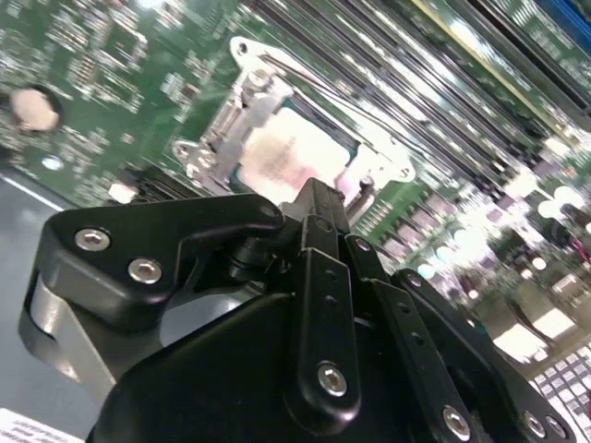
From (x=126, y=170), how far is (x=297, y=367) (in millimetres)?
141

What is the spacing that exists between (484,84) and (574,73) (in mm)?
38

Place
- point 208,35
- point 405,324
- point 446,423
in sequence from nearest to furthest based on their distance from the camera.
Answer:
point 446,423
point 405,324
point 208,35

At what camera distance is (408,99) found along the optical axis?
164 mm

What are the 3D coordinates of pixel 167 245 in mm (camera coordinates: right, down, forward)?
(-28, 6, 82)

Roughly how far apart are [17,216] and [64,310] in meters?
0.139

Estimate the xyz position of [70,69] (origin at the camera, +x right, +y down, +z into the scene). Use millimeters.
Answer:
(-104, -69, 168)

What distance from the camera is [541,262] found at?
0.187 metres

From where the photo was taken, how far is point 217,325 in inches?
2.93

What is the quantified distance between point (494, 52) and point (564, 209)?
9.1 centimetres

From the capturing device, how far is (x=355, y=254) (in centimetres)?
12.2

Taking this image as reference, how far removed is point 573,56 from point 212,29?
0.508ft

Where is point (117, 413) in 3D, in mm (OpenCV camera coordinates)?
(-25, 28, 52)

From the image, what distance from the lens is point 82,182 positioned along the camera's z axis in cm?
19.4

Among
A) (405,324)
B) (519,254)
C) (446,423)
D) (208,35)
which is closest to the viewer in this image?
(446,423)

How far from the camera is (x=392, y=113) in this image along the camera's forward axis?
0.550 ft

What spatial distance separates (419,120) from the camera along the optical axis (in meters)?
0.168

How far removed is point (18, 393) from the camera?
12.5 centimetres

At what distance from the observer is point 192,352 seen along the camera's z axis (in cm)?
6.6

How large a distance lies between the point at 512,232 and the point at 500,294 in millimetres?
40

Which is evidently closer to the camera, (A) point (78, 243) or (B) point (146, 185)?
(A) point (78, 243)

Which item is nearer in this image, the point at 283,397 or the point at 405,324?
the point at 283,397

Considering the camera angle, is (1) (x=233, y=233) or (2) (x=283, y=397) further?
(1) (x=233, y=233)
